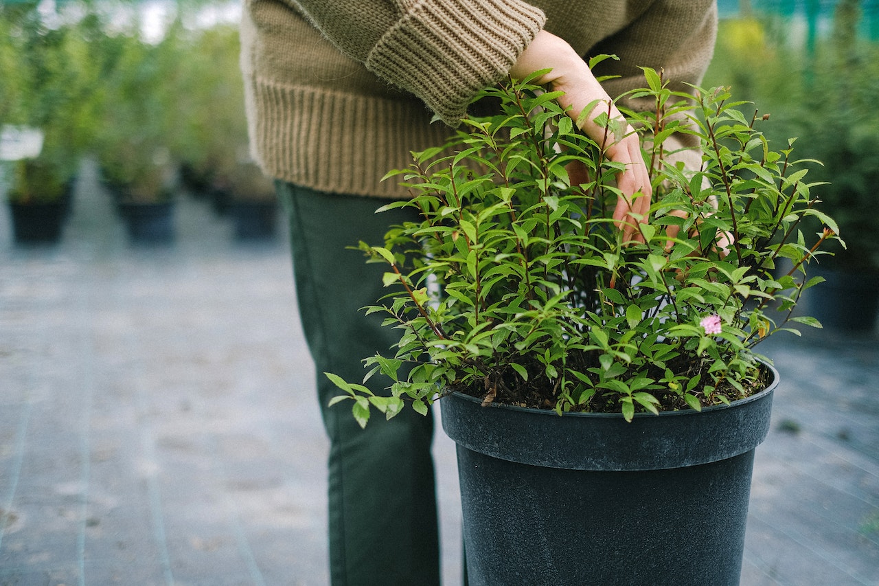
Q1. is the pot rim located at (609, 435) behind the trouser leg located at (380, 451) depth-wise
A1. Nope.

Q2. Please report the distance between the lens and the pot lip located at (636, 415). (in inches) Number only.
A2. 47.9

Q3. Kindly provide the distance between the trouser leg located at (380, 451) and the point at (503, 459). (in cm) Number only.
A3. 37.3

